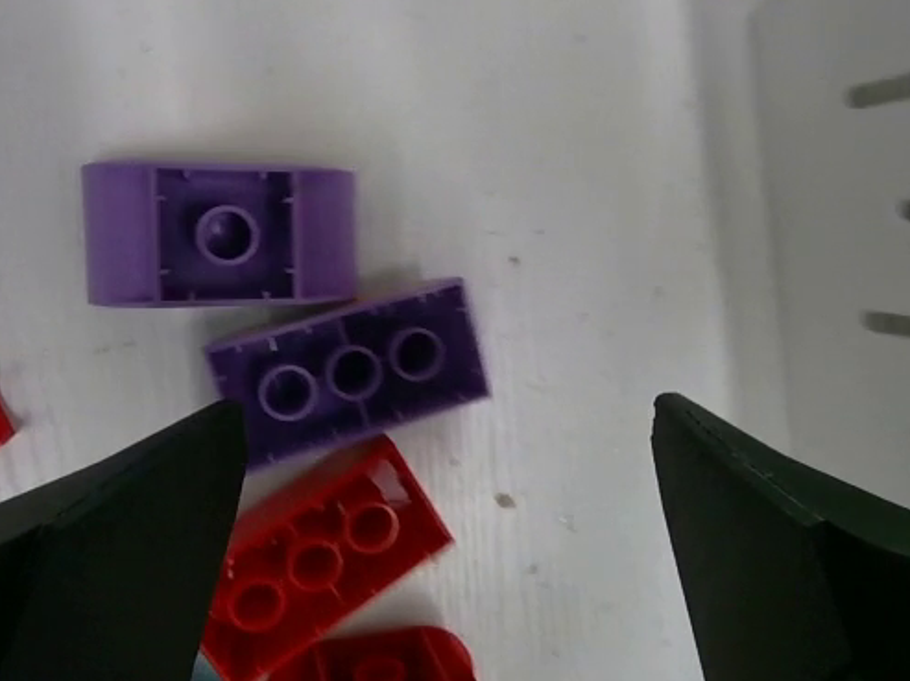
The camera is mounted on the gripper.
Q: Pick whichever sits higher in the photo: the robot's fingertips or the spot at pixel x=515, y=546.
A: the robot's fingertips
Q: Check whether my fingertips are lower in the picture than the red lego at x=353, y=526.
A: no
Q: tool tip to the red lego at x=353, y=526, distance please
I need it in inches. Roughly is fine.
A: 2 in
